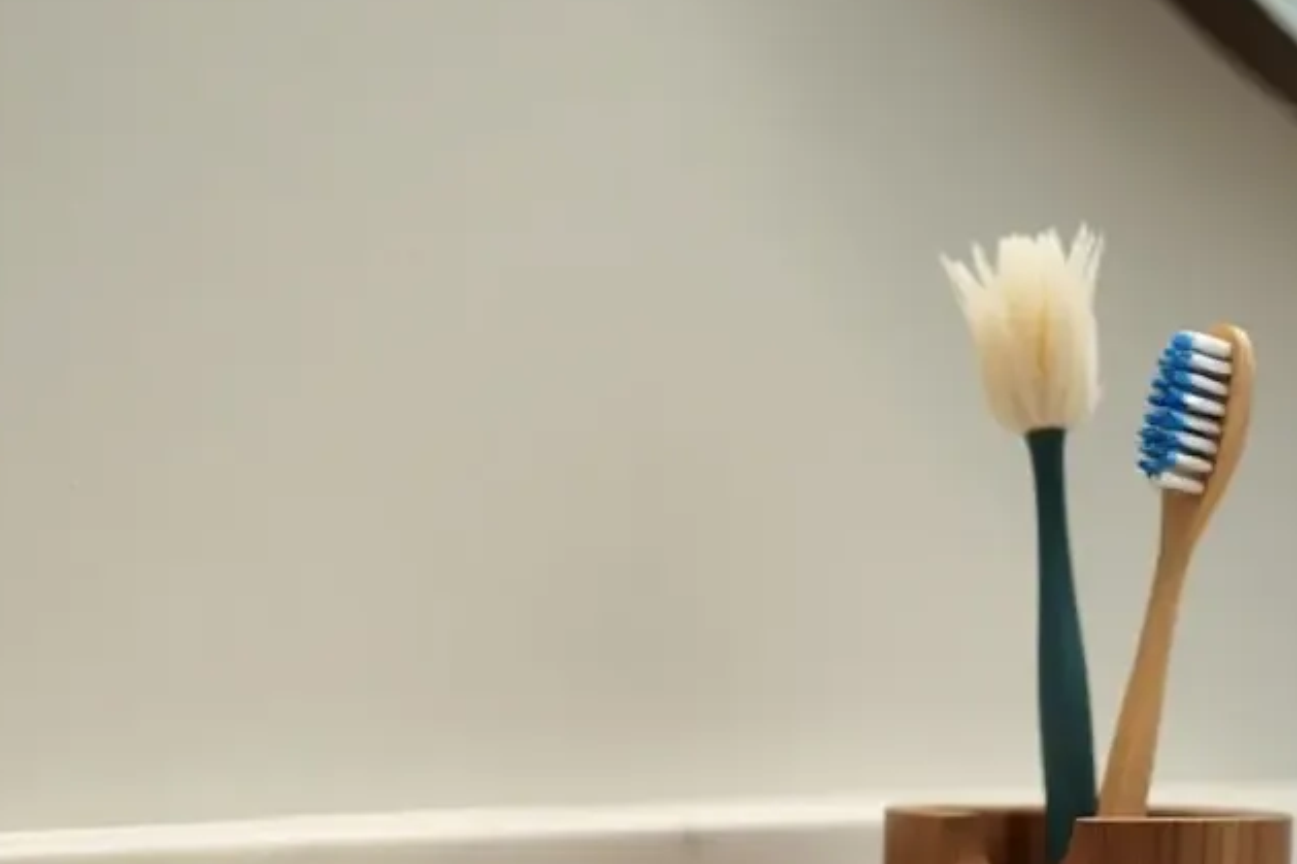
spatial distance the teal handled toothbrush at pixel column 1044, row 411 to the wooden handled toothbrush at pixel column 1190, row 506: 2.8 cm
